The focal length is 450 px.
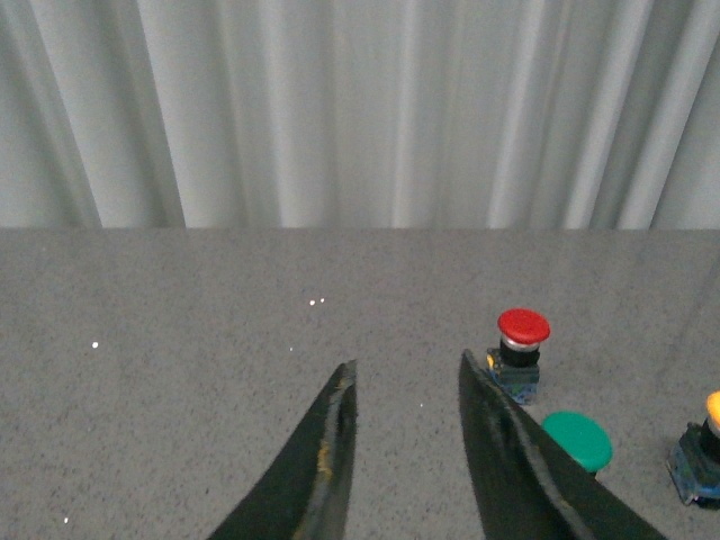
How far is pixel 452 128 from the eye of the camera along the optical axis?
591mm

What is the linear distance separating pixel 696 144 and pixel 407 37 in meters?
0.407

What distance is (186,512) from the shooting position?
0.291 metres

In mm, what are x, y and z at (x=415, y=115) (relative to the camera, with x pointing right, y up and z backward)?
(71, 205, -569)

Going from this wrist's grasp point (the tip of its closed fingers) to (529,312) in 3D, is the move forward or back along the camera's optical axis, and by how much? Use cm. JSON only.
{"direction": "forward", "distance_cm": 24.7}

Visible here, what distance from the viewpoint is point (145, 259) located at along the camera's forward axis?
1.923 feet

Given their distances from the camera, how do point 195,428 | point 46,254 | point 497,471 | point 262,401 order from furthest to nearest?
point 46,254 → point 262,401 → point 195,428 → point 497,471

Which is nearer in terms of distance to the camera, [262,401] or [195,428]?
[195,428]

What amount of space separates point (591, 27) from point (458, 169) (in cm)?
22.1

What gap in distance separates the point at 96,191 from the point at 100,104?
0.123 m

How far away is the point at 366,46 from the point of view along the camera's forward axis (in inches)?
21.33

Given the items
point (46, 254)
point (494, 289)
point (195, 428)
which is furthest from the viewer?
point (46, 254)

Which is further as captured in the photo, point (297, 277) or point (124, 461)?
point (297, 277)

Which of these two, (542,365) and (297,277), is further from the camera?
(297,277)

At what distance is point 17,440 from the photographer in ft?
1.116

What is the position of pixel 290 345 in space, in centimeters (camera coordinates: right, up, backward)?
(-6.6, -6.7, -43.4)

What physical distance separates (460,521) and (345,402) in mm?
253

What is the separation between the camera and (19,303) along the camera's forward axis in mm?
501

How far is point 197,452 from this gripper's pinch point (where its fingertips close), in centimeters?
28.4

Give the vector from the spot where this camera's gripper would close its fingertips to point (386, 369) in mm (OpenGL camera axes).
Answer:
(15, -62, -303)

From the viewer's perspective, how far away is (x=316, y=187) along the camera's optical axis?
630mm

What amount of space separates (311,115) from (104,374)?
385 millimetres

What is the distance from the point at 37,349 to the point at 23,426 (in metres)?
0.105

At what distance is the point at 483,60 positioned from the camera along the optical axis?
21.55 inches

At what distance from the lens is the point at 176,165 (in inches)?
23.81

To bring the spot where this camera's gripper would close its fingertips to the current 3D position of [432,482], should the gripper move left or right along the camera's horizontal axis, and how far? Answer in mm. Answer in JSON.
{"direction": "right", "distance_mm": 42}

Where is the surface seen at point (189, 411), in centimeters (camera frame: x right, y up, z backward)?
(-13.8, -10.9, -36.4)
